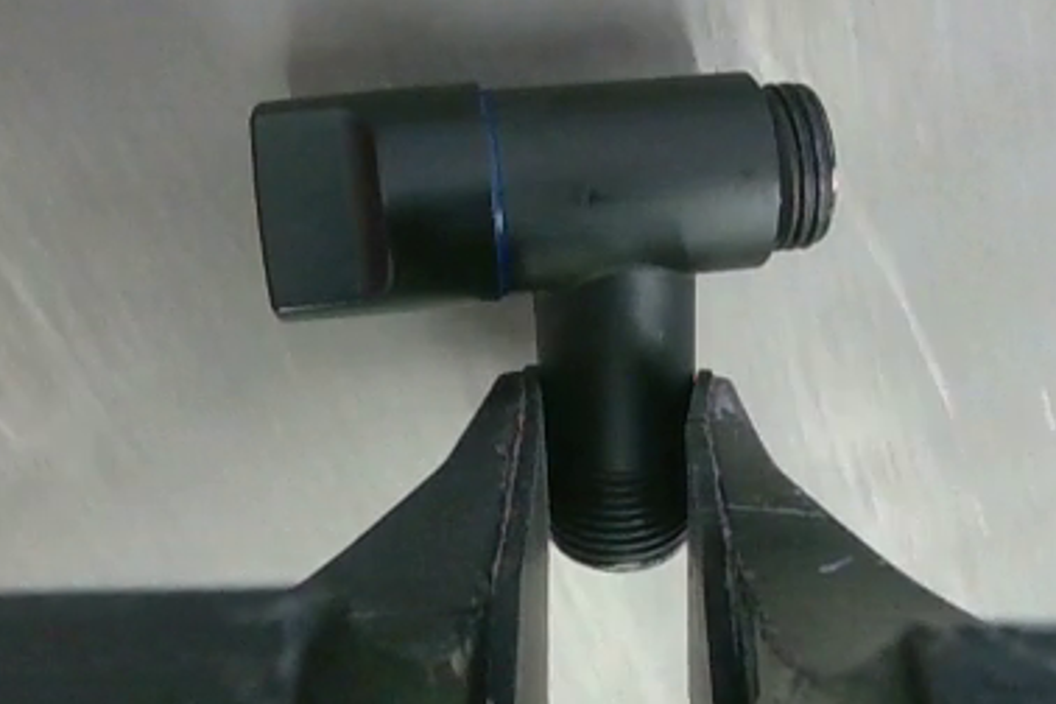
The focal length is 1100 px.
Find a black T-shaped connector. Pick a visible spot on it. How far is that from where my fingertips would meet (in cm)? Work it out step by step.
Where the fingertips would meet: at (624, 405), depth ≈ 14.9 cm
Black T-shaped connector: at (576, 194), depth ≈ 11.7 cm
Ahead = object depth - fingertip depth = 11.7 - 14.9 = -3.2 cm
Right of the fingertips ≈ -0.5 cm
Down from the fingertips ≈ -2.7 cm
Distance = √(ahead² + right² + down²) = √((-3.2)² + (-0.5)² + (-2.7)²) = 4.2 cm
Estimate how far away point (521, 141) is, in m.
0.12
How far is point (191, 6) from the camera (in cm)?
12.6
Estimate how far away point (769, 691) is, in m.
0.07
